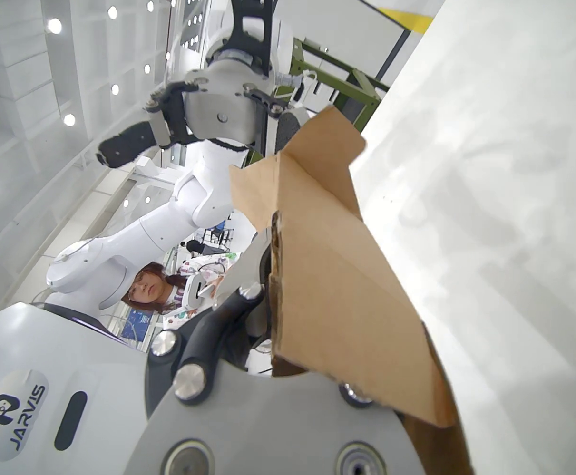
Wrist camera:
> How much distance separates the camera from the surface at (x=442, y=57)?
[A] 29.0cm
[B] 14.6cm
A
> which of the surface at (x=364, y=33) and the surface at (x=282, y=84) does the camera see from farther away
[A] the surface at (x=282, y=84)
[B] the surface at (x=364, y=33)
B
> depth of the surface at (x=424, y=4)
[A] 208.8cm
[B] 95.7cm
B
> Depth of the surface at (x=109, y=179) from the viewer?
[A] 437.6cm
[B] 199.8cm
A
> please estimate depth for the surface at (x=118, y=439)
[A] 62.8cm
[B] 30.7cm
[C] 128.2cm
B
